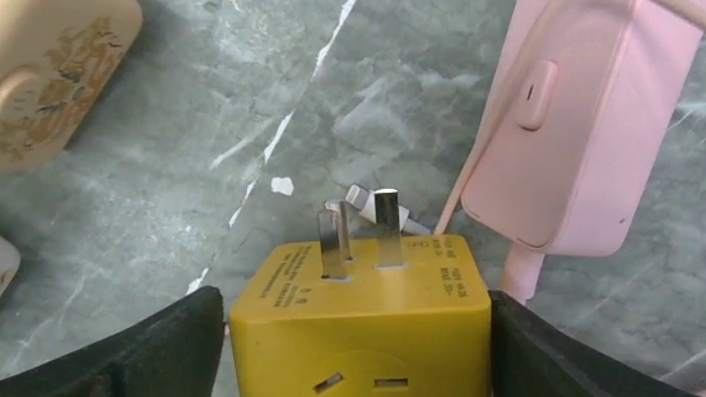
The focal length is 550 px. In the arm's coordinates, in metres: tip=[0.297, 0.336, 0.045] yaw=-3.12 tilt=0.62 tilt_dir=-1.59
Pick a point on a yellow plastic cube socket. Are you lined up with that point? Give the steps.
Yellow plastic cube socket: pixel (360, 347)
Spot straight below the gripper: (350, 299)
Gap right in the image ≈ 0.002 m
Gap up in the image ≈ 0.000 m
Image right, in the arm's axes = (cos(yaw), sin(yaw)) = (cos(-3.12), sin(-3.12)) = (-1.000, -0.022)
Image up, in the arm's axes = (-sin(yaw), cos(yaw)) = (0.022, -1.000)
Move = gap right · image right + gap up · image up = 0.002 · (-1.000, -0.022) + 0.000 · (0.022, -1.000) = (-0.002, 0.000) m
Goal = tip + move = (0.297, 0.336) + (-0.002, 0.000) = (0.295, 0.336) m
Distance to move = √((-0.002)² + 0.000²) = 0.002 m
Lined up (within 0.02 m)? 0.002 < 0.02, so yes
